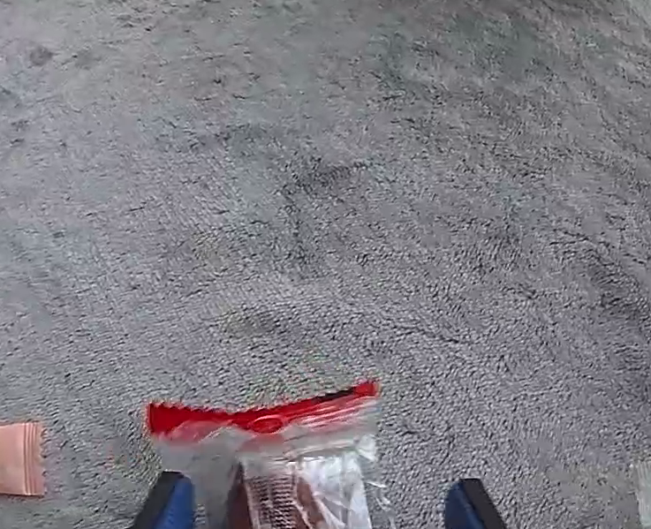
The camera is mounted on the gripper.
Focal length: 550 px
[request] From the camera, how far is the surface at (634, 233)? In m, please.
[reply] Around 0.164 m
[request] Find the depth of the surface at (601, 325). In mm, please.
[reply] Around 149 mm
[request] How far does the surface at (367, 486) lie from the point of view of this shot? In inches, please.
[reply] Around 4.0 in
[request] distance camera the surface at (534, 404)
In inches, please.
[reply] Around 5.4 in
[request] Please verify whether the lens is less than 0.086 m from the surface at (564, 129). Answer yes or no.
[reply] No
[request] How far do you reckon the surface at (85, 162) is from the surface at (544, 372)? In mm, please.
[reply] Around 176 mm
